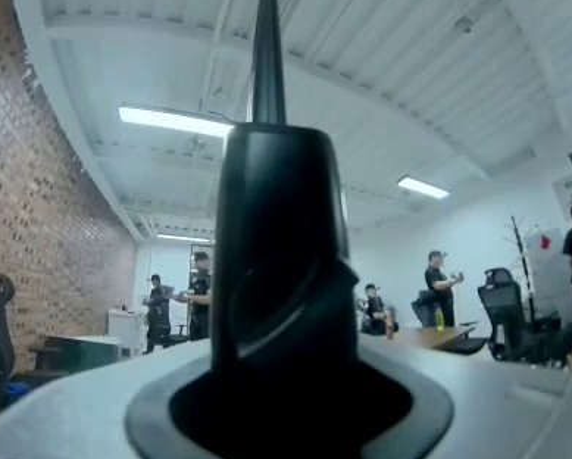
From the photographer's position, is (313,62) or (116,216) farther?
(116,216)

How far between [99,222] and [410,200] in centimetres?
510.7

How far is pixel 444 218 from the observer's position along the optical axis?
3379 millimetres

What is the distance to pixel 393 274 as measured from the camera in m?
4.040

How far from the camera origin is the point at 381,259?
14.184 feet

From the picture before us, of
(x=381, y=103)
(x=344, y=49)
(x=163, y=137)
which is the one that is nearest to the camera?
(x=344, y=49)

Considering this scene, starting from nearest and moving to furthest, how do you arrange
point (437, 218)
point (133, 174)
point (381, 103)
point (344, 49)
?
point (344, 49), point (381, 103), point (133, 174), point (437, 218)

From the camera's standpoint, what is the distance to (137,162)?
7.297 ft

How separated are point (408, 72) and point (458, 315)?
3.386 meters

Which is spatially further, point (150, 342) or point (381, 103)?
point (150, 342)

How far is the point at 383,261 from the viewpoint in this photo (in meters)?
4.286

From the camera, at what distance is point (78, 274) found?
72.82 inches

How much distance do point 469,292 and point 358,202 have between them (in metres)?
2.272

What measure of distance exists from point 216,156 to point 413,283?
150.76 inches

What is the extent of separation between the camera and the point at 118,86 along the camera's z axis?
54.91 inches

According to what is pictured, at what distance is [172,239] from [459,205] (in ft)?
17.492

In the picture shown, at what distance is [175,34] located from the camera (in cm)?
100.1

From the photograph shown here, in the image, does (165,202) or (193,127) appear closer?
(193,127)

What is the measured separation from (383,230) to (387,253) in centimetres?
51.4

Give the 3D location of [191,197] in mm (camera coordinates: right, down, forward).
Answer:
(-1518, -513, 3363)

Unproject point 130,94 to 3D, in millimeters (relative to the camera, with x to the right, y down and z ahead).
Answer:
(-1370, -1199, 1511)

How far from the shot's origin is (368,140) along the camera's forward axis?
7.738 ft

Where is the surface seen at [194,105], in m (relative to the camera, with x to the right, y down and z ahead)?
(-0.823, -1.138, 1.757)
